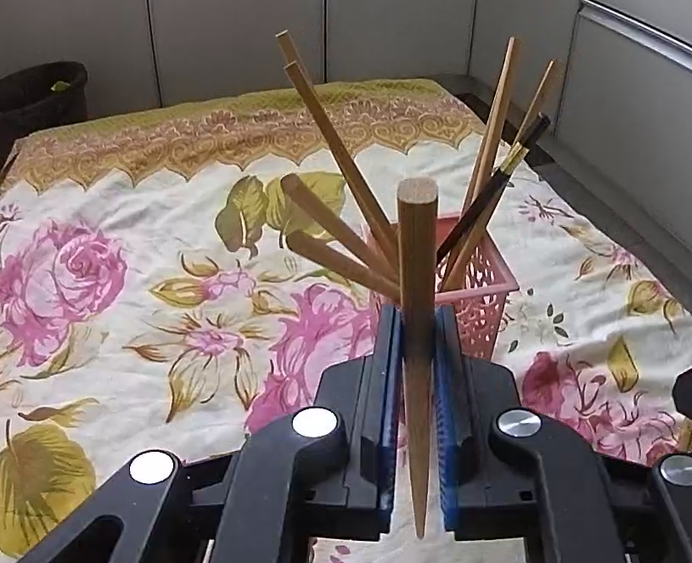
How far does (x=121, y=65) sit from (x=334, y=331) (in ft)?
3.060

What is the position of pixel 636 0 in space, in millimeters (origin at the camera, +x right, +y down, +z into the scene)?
(493, -473, 702)

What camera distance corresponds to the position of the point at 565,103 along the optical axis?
3.224 feet

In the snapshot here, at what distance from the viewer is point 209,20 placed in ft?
3.332

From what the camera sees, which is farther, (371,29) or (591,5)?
(371,29)

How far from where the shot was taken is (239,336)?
393 millimetres

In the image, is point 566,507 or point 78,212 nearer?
point 566,507

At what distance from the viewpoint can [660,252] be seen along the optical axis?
0.878 meters

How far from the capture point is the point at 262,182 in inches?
21.01

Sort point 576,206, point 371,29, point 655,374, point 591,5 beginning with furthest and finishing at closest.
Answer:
point 371,29, point 576,206, point 591,5, point 655,374

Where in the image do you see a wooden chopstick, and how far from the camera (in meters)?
[418,284], 0.111 meters

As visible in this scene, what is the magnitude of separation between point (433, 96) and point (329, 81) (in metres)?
0.609

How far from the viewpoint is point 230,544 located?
0.060m

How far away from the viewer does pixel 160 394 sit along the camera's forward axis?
35.2 cm

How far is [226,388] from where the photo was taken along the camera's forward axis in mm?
358

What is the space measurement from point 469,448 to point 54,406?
353mm

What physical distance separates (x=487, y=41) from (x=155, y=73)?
32.09 inches

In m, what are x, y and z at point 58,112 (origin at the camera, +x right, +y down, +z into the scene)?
(-0.512, -0.266, 0.781)
